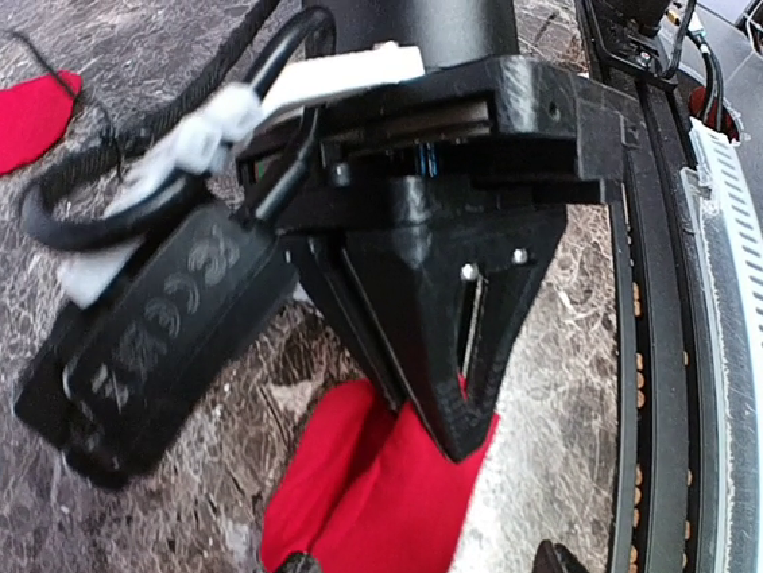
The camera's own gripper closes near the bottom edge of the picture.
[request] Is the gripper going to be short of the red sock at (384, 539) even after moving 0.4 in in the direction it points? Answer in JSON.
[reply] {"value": true}
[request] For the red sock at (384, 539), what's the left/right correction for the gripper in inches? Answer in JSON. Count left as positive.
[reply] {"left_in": 0.5}
